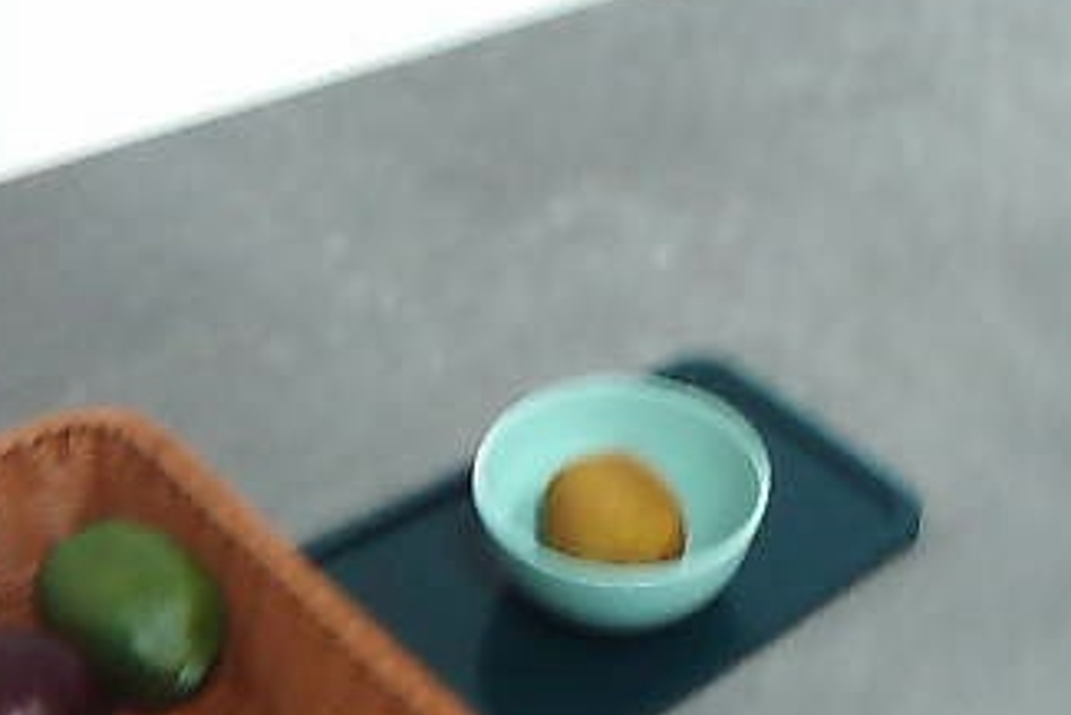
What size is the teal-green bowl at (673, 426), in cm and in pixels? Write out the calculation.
True span ≈ 12.2 cm
Edges: (476, 504), (766, 504)
Span in the image = 766 - 476 = 290 px
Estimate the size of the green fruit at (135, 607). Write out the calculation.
True span ≈ 7.4 cm
Edges: (65, 537), (205, 676)
Span in the image = √((205 - 65)² + (676 - 537)²) = 197 px
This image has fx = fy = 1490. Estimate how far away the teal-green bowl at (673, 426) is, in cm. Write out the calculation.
Depth = focal length · true span / span in the image = 1490 · 12.2 / 290 = 62.7 cm
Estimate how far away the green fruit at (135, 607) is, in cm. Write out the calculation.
Depth = focal length · true span / span in the image = 1490 · 7.4 / 197 = 56.0 cm
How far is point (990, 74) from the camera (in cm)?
104.4
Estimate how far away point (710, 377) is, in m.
0.760
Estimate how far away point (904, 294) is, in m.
0.834
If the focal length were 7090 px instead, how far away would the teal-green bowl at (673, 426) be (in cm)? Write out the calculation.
Depth = focal length · true span / span in the image = 7090 · 12.2 / 290 = 298.3 cm
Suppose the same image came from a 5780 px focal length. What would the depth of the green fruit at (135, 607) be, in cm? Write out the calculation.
Depth = focal length · true span / span in the image = 5780 · 7.4 / 197 = 217.1 cm
